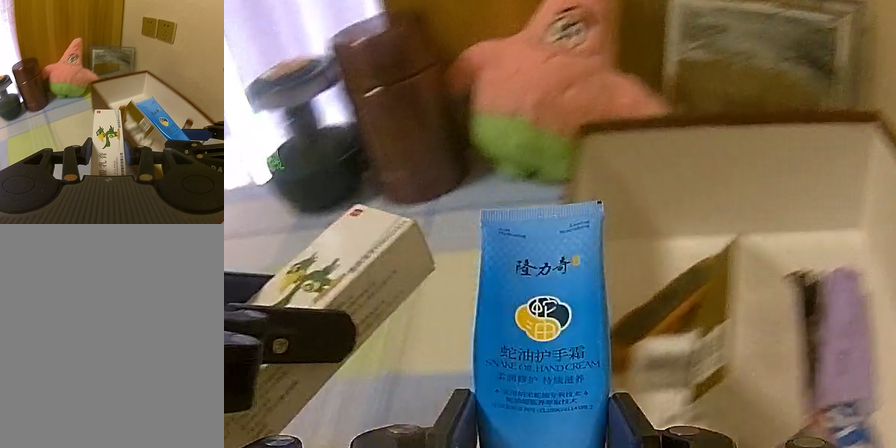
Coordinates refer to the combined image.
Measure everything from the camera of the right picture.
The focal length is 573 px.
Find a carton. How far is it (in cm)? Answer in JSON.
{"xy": [348, 266], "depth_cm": 20.3}
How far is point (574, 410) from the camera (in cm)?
14.0
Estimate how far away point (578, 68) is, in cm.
51.6
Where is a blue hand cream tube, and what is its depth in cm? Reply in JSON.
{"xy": [540, 327], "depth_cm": 15.6}
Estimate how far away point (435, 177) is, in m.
0.60
